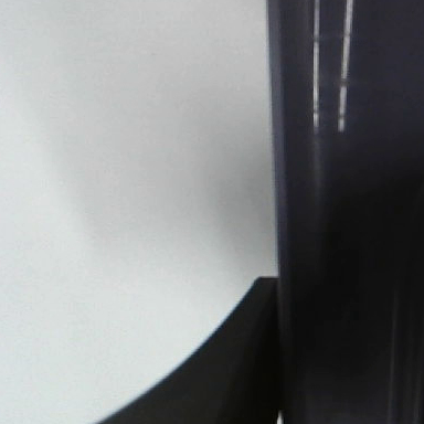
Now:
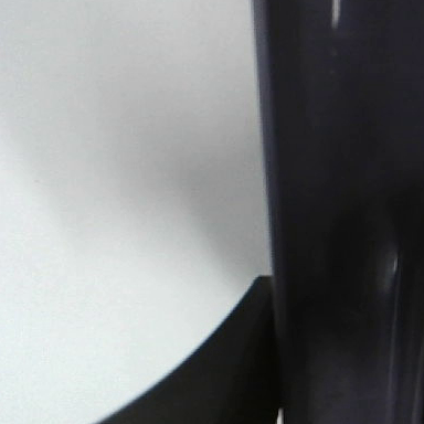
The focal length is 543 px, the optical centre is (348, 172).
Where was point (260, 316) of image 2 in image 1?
on the gripper
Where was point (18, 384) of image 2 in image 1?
[47, 301]
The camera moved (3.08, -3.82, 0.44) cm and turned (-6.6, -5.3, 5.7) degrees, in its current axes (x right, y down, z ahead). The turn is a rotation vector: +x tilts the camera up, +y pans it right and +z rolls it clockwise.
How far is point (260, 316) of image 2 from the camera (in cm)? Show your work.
Same point in image 1: it moves with the camera, so can't triangulate
Depth: about 9.7 cm
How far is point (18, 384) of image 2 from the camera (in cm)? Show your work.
Same point in image 1: (47, 301)
Lens distortion: too large to triangulate
Depth: about 16.6 cm
